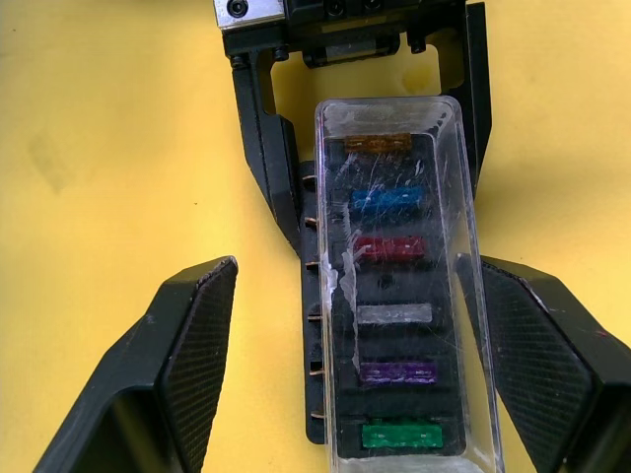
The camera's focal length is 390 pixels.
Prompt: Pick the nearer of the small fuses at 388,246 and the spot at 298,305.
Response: The small fuses at 388,246.

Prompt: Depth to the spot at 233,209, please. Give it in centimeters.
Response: Around 14.5 cm.

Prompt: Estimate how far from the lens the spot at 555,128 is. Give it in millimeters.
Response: Around 143 mm.

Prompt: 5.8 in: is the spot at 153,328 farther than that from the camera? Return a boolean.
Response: False

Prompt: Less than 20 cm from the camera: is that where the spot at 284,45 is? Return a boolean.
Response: True

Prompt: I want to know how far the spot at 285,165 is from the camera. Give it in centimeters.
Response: Around 12.8 cm.

